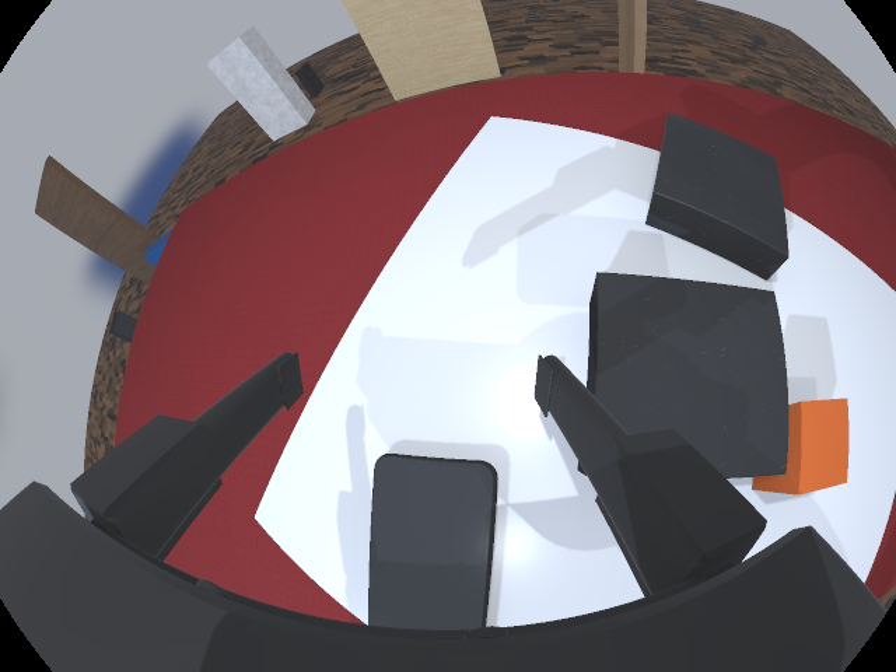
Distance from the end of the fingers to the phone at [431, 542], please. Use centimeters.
9.6 cm
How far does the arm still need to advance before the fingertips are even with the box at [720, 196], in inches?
1.2 in
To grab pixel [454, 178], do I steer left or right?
Right
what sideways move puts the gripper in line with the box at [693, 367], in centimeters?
Right: 12.4 cm
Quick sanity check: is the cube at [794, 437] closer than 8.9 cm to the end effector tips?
Nope
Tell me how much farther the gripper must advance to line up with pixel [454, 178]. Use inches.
5.7 in
